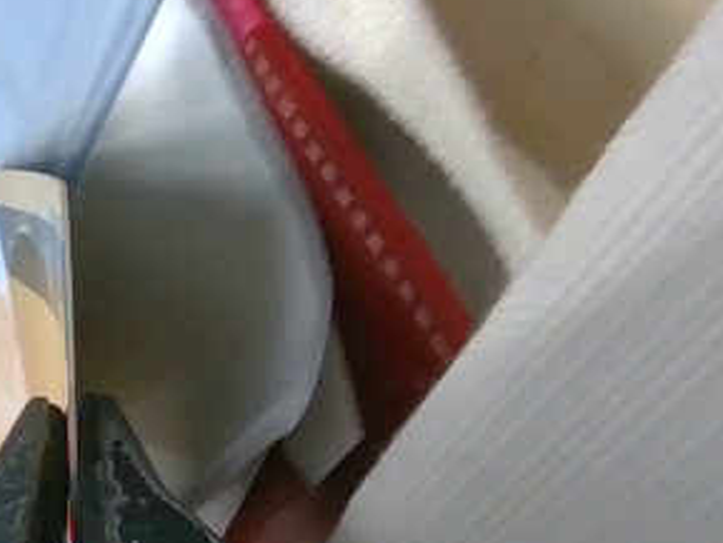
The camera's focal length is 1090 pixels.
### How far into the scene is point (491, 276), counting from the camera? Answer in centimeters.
Close to 12.0cm.

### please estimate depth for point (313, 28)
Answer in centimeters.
Around 11.9cm.

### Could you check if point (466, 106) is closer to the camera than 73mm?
no

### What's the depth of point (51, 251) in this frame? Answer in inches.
Point (51, 251) sits about 5.7in away.

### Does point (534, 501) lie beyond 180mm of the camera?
no

